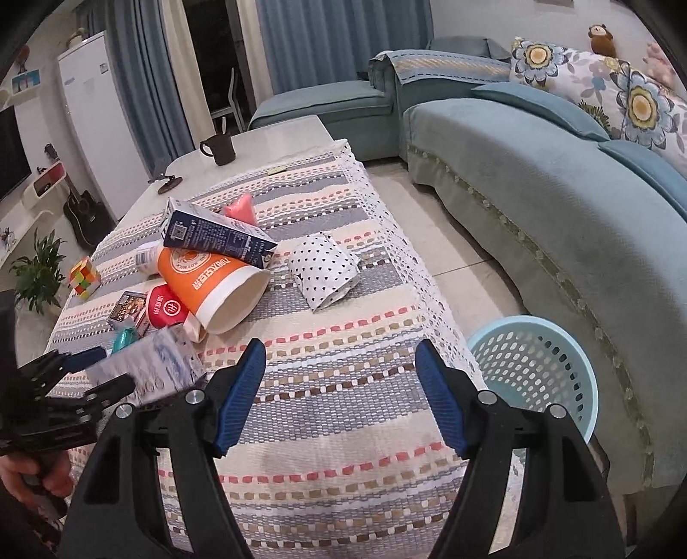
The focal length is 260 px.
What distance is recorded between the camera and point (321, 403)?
189 millimetres

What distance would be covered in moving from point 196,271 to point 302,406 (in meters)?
0.152

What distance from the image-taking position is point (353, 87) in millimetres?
1315

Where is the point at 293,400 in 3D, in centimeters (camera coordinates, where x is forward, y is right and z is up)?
(19.3, -3.9, -9.6)

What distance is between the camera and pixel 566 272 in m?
0.439

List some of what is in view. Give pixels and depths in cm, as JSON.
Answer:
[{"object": "basket", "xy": [532, 369], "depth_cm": 39.2}, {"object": "desk", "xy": [343, 386], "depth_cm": 19.7}]

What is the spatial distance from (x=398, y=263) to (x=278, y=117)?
112.2 centimetres

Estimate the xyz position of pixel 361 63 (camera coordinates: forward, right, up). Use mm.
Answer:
(1681, 161, 1813)

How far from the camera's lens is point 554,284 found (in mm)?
485

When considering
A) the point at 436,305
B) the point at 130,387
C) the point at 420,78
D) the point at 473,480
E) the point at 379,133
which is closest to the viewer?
the point at 473,480

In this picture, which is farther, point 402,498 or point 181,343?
point 181,343

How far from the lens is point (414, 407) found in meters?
0.176

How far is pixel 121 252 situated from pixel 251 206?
37.5cm

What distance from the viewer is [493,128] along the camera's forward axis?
58.6cm

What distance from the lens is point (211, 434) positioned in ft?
0.198

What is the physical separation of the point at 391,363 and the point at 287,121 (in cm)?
110.8

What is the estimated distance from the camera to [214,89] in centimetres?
221.2

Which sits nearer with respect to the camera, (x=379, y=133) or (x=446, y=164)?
(x=446, y=164)
